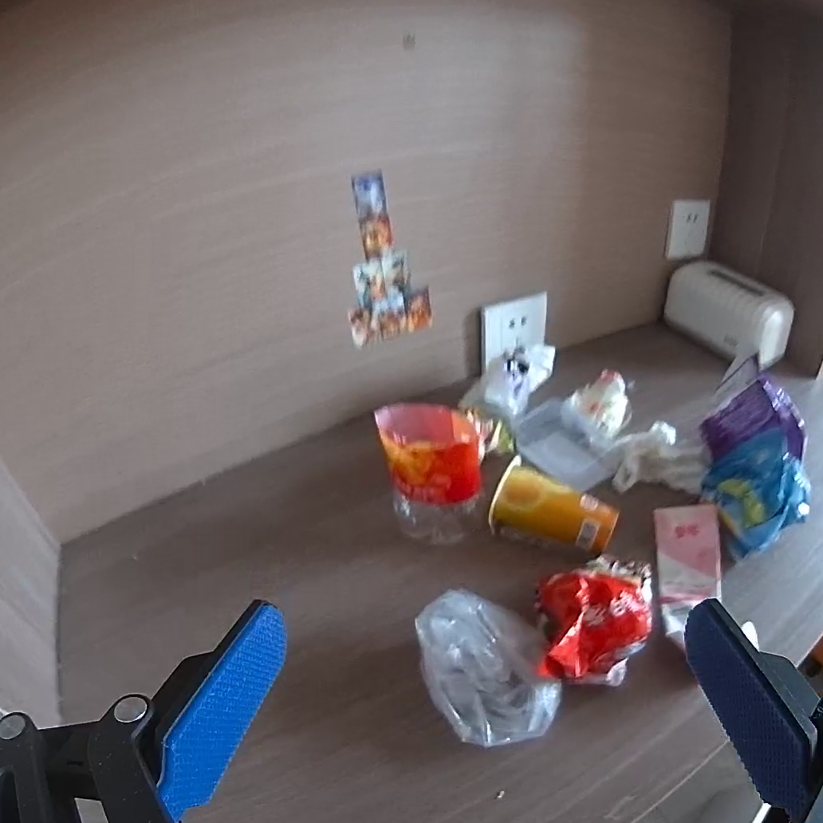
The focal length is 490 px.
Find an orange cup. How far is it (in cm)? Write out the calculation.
Location: (529, 503)
Opposite edges: (496, 489), (605, 547)
Apparent size = sqrt((605 - 496)^2 + (547 - 489)^2) = 123 px
Physical size ≈ 9.1 cm
Distance = focal length * physical size / apparent size = 490 * 9.1 / 123 = 36.3 cm
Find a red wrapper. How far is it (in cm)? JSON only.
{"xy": [596, 611], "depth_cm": 27.6}
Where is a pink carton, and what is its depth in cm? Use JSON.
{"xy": [688, 550], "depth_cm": 34.9}
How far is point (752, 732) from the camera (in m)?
0.072
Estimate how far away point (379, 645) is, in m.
0.315
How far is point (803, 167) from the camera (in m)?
0.438
